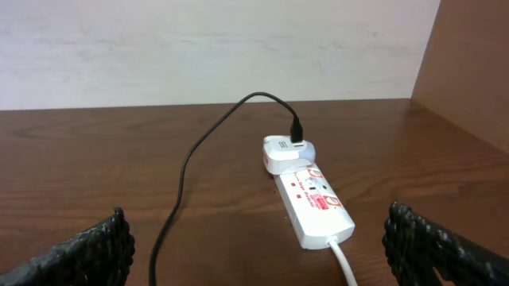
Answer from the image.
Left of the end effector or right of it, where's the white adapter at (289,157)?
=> right
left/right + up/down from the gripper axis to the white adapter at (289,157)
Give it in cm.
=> right by 4.7, down by 9.0
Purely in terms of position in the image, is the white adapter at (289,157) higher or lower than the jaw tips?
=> higher
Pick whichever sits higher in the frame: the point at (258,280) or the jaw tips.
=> the jaw tips
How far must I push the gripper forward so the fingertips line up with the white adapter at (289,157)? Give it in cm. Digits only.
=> 23.0
